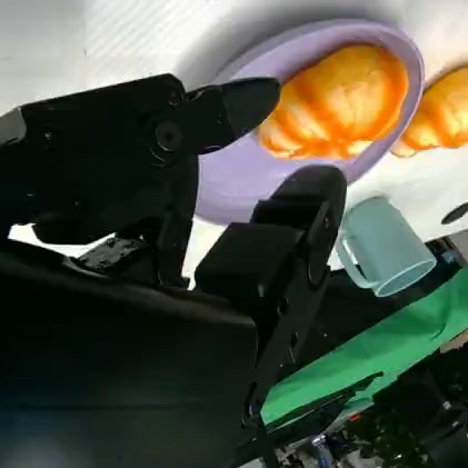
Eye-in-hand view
farther one between the bread roll at (341, 105) and the plate at (240, 175): the plate
width (the bread roll at (341, 105)): 10.2 centimeters
the plate at (240, 175) ↔ the bread roll at (341, 105) distance: 10.7 centimeters
